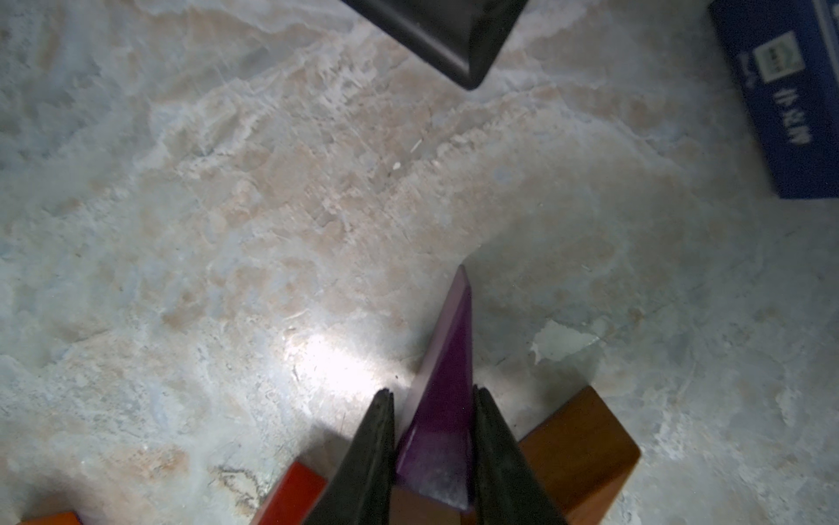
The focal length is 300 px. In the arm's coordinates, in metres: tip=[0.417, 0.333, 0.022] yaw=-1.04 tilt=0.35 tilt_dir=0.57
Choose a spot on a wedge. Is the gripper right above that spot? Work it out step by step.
Wedge: pixel (447, 364)
Going straight down, the gripper lands at: (428, 427)
Gap right in the image ≈ 0.006 m
Gap up in the image ≈ 0.024 m
Image right, in the arm's axes = (cos(yaw), sin(yaw)) = (cos(-1.04), sin(-1.04)) = (0.506, -0.862)
Image up, in the arm's axes = (-sin(yaw), cos(yaw)) = (0.862, 0.506)
Move = gap right × image right + gap up × image up = 0.006 × (0.506, -0.862) + 0.024 × (0.862, 0.506) = (0.024, 0.007) m
Target = tip + move = (0.417, 0.333) + (0.024, 0.007) = (0.441, 0.340) m
Distance to move = √(0.024² + 0.007²) = 0.025 m
Lined up (within 0.02 m)? 0.025 ≥ 0.02, so no
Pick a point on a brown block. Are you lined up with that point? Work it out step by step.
Brown block: pixel (577, 445)
Going straight down, the gripper lands at: (428, 427)
Gap right in the image ≈ 0.047 m
Gap up in the image ≈ -0.003 m
Image right, in the arm's axes = (cos(yaw), sin(yaw)) = (cos(-1.04), sin(-1.04)) = (0.506, -0.862)
Image up, in the arm's axes = (-sin(yaw), cos(yaw)) = (0.862, 0.506)
Move = gap right × image right + gap up × image up = 0.047 × (0.506, -0.862) + (-0.003) × (0.862, 0.506) = (0.021, -0.042) m
Target = tip + move = (0.417, 0.333) + (0.021, -0.042) = (0.438, 0.291) m
Distance to move = √(0.021² + (-0.042)²) = 0.047 m
Lined up (within 0.02 m)? 0.047 ≥ 0.02, so no
